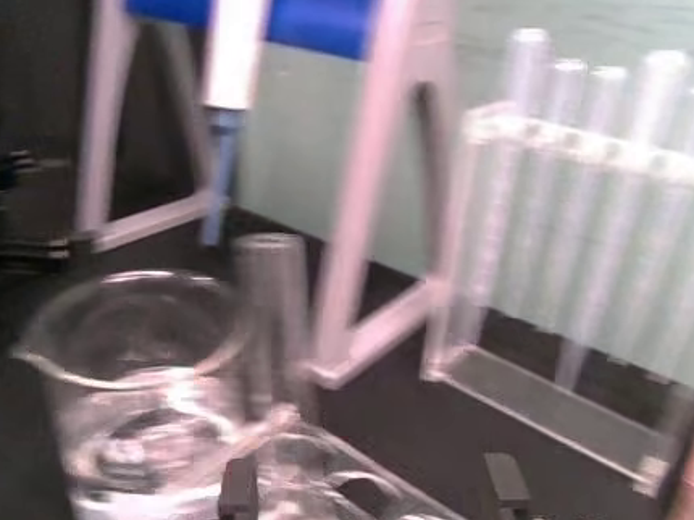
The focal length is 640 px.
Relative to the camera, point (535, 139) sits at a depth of 36 cm.
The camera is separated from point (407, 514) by 35 cm.
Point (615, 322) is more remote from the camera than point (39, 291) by 29 cm.
